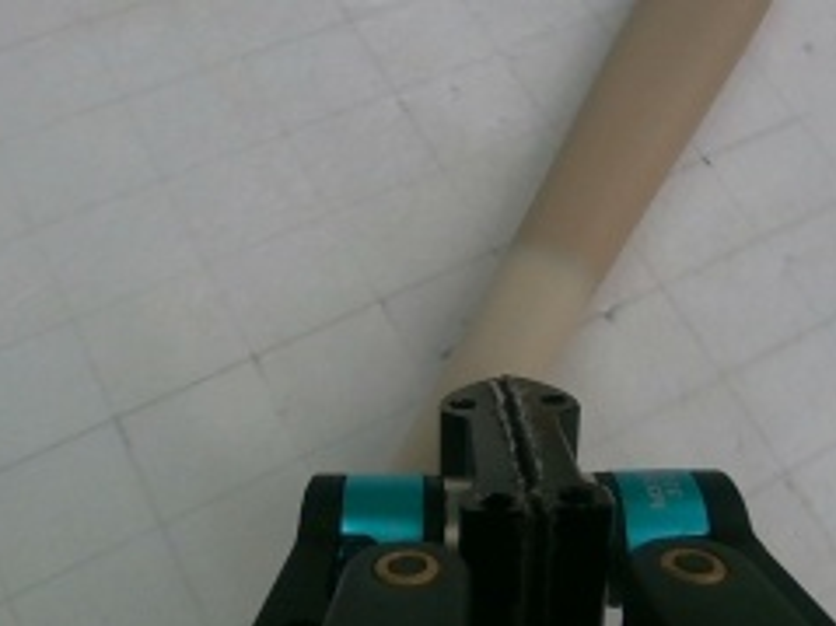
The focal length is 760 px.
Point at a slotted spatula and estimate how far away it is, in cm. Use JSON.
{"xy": [610, 183], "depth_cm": 13.2}
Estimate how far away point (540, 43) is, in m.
0.15
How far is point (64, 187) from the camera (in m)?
0.14
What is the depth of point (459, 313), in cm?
13.3
